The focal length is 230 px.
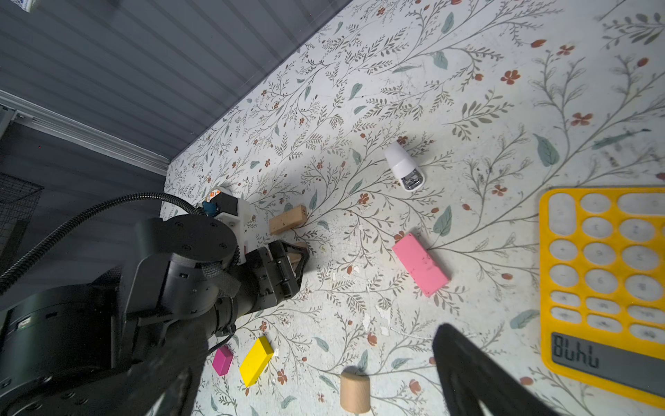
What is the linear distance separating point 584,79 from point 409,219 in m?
0.20

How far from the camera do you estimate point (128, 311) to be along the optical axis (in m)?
0.16

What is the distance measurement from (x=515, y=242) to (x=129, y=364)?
337mm

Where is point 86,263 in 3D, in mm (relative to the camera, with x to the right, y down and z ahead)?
(-648, 157, 642)

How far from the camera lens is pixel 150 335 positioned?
0.18 m

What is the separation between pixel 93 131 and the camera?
72.1 centimetres

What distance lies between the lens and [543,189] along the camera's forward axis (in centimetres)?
21.9

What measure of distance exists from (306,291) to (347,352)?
0.10m

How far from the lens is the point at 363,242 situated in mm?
314

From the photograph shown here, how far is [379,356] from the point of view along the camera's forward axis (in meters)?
0.27

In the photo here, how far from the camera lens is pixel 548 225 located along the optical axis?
20.2cm

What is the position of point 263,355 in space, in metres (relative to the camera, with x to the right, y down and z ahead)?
(-0.086, 0.211, 0.344)

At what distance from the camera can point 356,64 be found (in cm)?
41.0

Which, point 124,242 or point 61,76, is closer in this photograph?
point 61,76

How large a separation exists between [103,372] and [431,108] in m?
0.40

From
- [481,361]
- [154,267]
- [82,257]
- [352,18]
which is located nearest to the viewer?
[481,361]

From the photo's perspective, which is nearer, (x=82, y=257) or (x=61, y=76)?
(x=61, y=76)

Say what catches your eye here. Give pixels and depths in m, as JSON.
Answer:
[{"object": "desk", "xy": [467, 89], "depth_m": 0.284}, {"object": "pink bar", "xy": [418, 265], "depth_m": 0.252}, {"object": "yellow bar", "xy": [256, 360], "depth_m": 0.349}]
